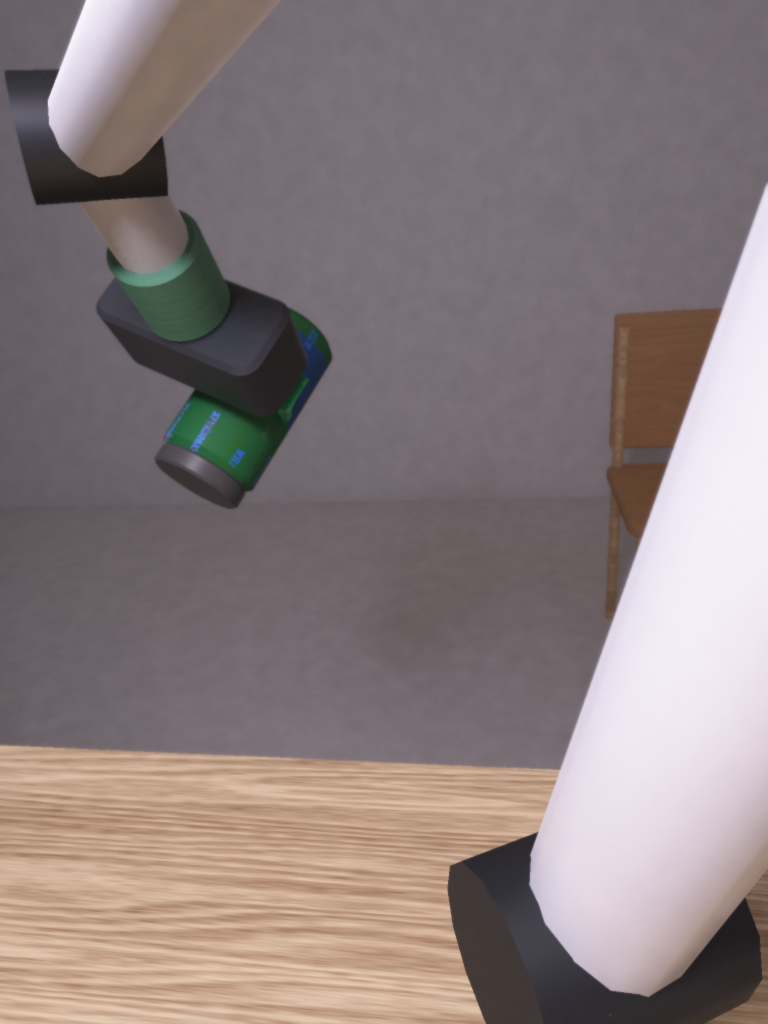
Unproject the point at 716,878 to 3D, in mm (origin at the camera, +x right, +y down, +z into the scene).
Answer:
(59, 65, 133)

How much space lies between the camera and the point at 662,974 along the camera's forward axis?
0.531 feet

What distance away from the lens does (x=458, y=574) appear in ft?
8.021

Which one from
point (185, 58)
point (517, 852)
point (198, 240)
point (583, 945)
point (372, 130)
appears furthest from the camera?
point (372, 130)

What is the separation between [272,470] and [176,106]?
2893mm

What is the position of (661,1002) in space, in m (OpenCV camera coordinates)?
(0.064, 0.114, 0.172)

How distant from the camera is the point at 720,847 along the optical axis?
0.411ft

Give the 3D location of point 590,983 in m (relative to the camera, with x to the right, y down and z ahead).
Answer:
(0.047, 0.107, 0.168)

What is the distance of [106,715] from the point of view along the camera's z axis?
1.882 metres

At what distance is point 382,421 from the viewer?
9.750ft

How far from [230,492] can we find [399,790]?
0.246m

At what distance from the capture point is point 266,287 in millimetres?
2828

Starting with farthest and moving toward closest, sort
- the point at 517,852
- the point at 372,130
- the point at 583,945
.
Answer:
the point at 372,130 > the point at 517,852 > the point at 583,945

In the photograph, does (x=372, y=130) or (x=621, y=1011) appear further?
(x=372, y=130)

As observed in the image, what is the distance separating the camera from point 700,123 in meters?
2.428

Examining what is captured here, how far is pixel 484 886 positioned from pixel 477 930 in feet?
0.070

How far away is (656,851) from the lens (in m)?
0.132

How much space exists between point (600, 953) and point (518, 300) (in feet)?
8.989

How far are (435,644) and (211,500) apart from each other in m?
1.560

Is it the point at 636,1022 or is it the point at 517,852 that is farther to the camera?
the point at 517,852

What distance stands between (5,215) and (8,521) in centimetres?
124.3

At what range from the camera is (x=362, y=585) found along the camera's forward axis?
242.4 cm
